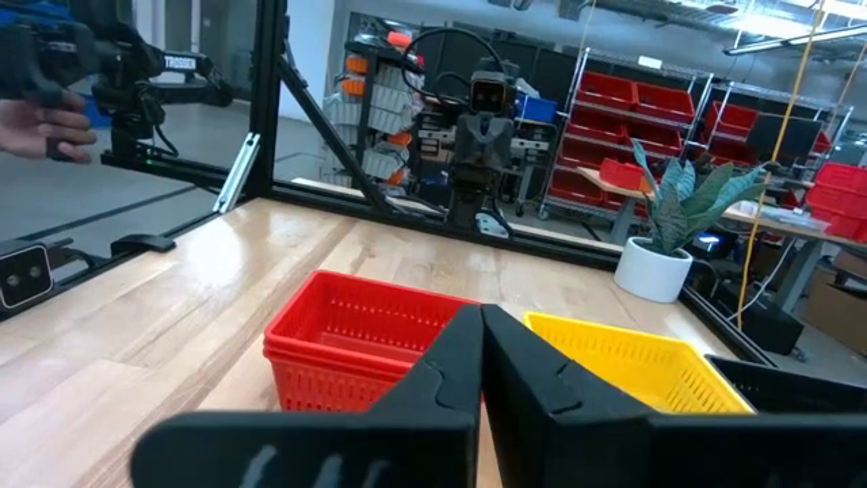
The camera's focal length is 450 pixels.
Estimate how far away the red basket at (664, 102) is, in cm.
344.2
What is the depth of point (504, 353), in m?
0.080
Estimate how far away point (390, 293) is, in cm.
37.9
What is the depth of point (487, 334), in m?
0.088
